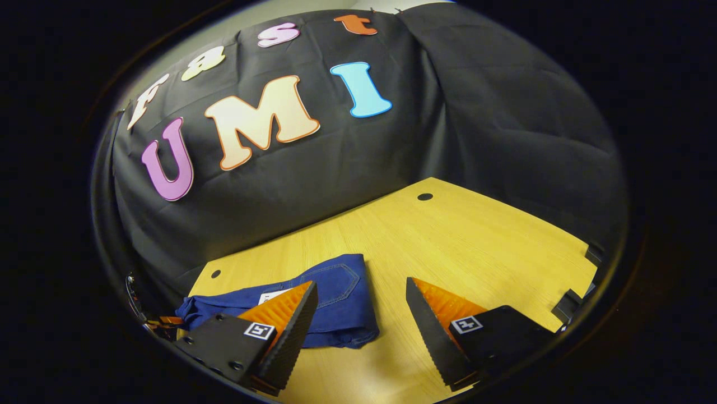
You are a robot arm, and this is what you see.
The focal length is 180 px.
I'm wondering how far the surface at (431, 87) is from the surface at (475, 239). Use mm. 789mm
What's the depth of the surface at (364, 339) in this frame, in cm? 21.1cm
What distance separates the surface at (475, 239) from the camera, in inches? 13.8in
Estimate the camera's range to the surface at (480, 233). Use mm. 359mm
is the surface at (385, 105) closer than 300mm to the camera no
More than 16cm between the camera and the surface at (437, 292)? no
